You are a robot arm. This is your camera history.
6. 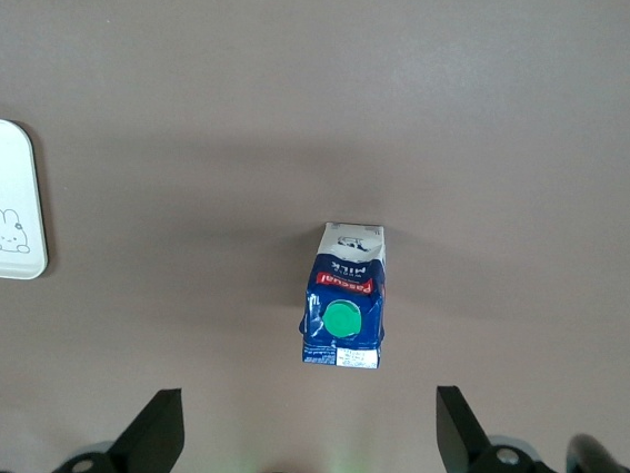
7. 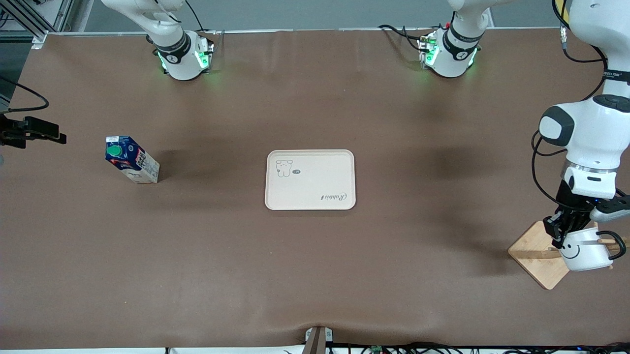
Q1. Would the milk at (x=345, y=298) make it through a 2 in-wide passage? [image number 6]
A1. No

